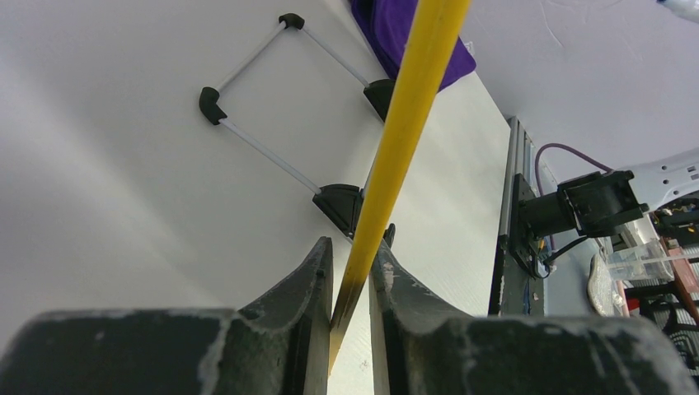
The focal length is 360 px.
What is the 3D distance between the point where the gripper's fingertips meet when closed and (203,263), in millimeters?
98

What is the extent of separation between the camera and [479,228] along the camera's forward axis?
46.6 cm

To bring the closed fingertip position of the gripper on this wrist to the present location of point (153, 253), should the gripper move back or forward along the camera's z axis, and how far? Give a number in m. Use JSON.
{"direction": "forward", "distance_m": 0.033}

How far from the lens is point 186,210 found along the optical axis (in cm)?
20.2

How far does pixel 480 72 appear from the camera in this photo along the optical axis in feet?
2.478

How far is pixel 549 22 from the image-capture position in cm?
65.6

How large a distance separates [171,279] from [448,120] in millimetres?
432

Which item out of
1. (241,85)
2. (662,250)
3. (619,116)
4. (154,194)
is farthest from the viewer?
(662,250)

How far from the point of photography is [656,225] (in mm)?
1295

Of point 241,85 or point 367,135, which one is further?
point 367,135

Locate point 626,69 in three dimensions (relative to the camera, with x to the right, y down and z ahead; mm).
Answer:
(509, -242, 660)

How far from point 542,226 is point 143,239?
539 mm

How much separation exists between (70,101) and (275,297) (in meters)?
0.173

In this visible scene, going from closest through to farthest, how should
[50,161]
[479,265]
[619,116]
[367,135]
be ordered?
[50,161] < [367,135] < [479,265] < [619,116]

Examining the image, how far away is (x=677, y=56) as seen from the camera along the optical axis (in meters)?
0.622

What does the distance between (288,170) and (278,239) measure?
55mm

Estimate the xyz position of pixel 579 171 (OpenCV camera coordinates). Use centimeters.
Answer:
(51.7, -6.3, 81.7)

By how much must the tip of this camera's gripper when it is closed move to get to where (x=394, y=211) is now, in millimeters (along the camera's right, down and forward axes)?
(40, -6, 195)

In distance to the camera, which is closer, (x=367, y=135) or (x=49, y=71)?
(x=49, y=71)

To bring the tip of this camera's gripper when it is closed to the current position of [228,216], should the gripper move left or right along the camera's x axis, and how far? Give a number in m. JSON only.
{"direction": "left", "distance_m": 0.076}

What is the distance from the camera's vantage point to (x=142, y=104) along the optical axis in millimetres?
204

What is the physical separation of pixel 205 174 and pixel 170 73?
69 mm

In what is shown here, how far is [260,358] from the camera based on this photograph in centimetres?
4.7

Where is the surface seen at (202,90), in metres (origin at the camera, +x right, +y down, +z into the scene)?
(-0.100, -0.070, 0.231)

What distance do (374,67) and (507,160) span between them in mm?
359

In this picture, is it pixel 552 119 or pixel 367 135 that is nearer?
pixel 367 135

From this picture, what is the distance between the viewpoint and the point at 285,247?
0.792 ft
